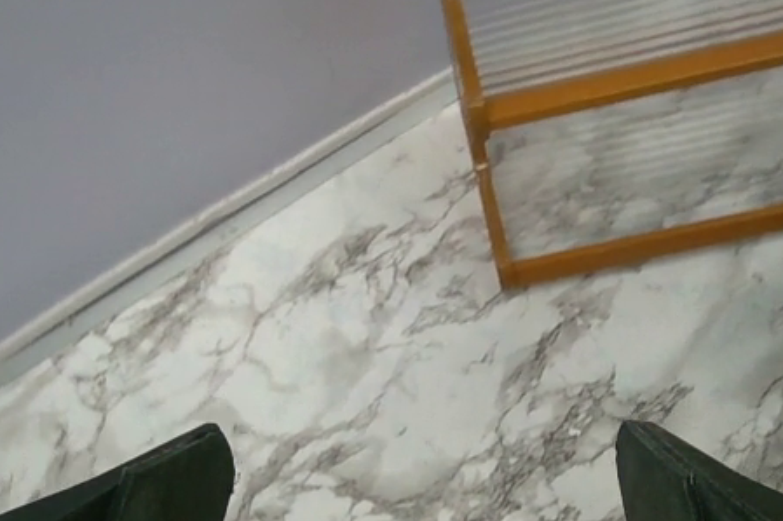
To line the gripper up with the wooden rack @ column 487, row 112, it needs to move 1 in to the right.
The distance between the lens and the wooden rack is 16 in.
